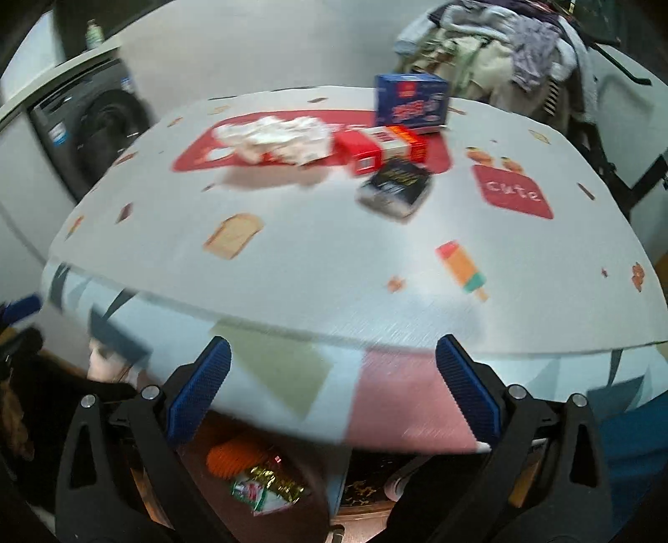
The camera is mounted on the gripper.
**Question:** What depth would a depth sensor at the camera report for the blue box at (411, 104)? A rough figure will do.
**Answer:** 0.25m

**Question:** What depth would a depth sensor at the camera report for the dark packet at (394, 185)? A rough figure will do.
**Answer:** 0.20m

**Question:** What depth would a depth sensor at the camera report for the patterned table mat at (354, 258)? A rough figure will do.
**Answer:** 0.19m

**Question:** What depth would a depth sensor at the camera report for the crumpled white paper at (276, 140)? A rough figure will do.
**Answer:** 0.22m

**Question:** What depth would a depth sensor at the camera report for the point at (273, 96)? A rough figure will do.
**Answer:** 0.44m

**Question:** What depth would a depth sensor at the camera report for the red box at (382, 148)? A rough figure will do.
**Answer:** 0.23m

**Question:** From the camera, how far is the point at (334, 412)? A rough figure will do.
**Answer:** 0.13m

**Question:** Nearer to camera: the point at (279, 318), or the point at (418, 427)?
**Answer:** the point at (418, 427)

